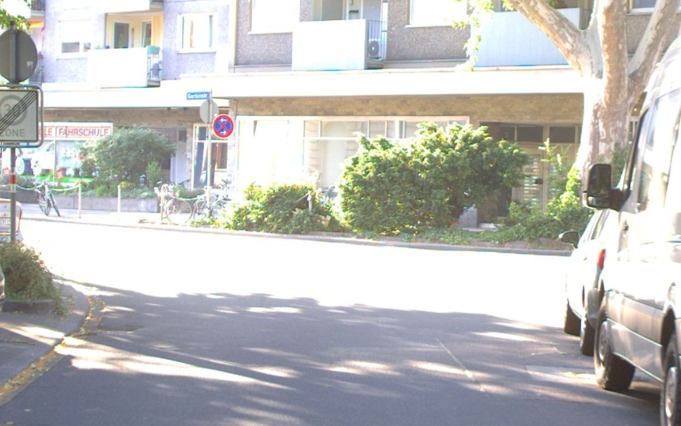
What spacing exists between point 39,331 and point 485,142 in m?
26.2

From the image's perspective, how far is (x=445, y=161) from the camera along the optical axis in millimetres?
41917

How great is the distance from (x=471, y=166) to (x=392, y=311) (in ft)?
65.3

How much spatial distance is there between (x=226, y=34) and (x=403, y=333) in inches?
2035

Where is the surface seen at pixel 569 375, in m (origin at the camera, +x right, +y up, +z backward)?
(1.83, -1.29, -15.88)

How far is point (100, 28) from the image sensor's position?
248 feet

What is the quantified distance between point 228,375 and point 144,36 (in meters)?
60.7

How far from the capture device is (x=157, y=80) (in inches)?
2805

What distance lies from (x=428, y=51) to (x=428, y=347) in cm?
3650

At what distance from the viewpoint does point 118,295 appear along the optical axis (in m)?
24.2

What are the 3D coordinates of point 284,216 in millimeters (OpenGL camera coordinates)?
(-1309, -91, -46455)

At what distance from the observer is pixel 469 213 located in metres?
43.7

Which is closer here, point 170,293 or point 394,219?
point 170,293

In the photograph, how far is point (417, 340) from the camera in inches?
743

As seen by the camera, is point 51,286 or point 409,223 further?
point 409,223

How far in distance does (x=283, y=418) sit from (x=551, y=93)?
126 ft

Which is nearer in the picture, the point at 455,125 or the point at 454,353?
the point at 454,353

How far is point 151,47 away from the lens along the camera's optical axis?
71.6m

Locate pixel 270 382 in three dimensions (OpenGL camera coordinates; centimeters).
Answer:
(-52, -125, -1479)

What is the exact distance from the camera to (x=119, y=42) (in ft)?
244

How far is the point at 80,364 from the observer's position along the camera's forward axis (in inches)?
632

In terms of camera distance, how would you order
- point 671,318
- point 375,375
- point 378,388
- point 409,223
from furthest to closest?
1. point 409,223
2. point 375,375
3. point 378,388
4. point 671,318

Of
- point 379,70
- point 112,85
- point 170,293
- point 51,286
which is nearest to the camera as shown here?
point 51,286
